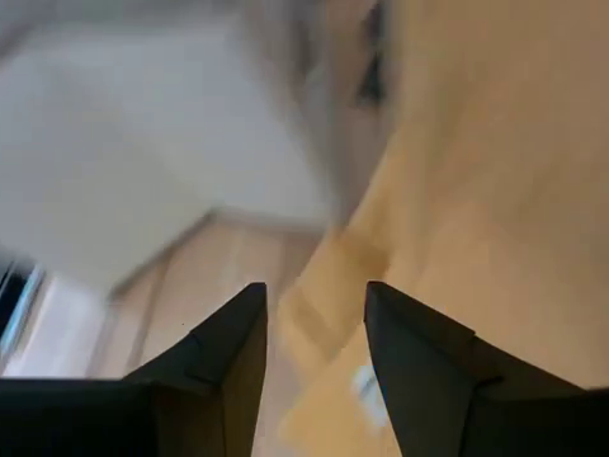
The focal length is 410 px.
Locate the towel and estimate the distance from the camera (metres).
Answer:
(519, 165), 0.289 metres

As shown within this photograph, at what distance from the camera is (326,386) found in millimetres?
267

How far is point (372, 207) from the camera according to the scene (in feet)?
1.01

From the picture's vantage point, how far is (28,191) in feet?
0.86

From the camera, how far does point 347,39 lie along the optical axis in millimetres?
431

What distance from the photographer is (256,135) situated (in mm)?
230

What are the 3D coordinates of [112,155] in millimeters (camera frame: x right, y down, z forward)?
(-133, -50, 273)

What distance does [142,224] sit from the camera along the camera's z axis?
33.4cm

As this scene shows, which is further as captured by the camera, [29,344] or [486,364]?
[29,344]

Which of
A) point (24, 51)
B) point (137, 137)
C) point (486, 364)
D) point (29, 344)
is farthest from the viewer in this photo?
point (29, 344)

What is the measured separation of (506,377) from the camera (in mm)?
61

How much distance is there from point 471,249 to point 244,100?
17.1 centimetres

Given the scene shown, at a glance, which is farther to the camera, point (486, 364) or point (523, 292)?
point (523, 292)

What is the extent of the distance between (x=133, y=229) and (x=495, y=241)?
0.887ft

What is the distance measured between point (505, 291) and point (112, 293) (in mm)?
326

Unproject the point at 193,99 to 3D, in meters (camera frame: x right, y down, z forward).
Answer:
(-0.060, -0.069, 0.216)

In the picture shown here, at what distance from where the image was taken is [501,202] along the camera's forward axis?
0.28 m

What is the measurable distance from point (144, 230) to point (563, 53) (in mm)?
342
